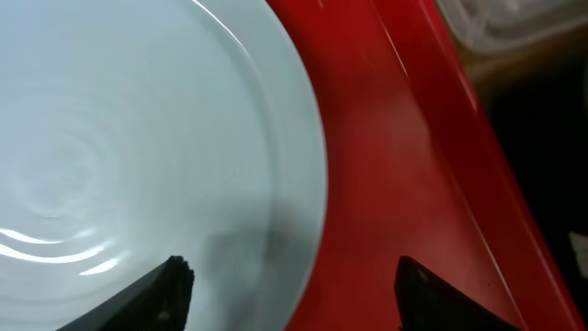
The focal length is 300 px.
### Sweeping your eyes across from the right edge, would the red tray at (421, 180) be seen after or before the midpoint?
Before.

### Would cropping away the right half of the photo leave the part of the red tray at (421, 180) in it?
No.

